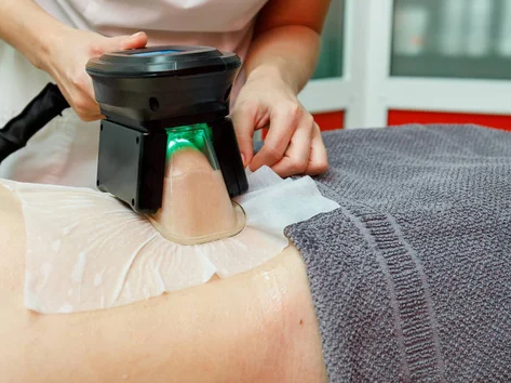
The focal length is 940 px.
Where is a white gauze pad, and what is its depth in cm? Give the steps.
Position in the image: (134, 251)
Edge pixels: (27, 261), (335, 206)
Size in pixels = √((335 - 27)² + (261 - 206)²) = 313 px
True size ≈ 37.3 cm
Distance = focal length × true size / size in pixels = 940 × 37.3 / 313 = 112.0 cm
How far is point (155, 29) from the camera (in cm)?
154.5
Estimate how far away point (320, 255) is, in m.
1.090
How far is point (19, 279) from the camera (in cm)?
103.9
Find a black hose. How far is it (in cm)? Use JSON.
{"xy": [14, 133], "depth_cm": 144.3}
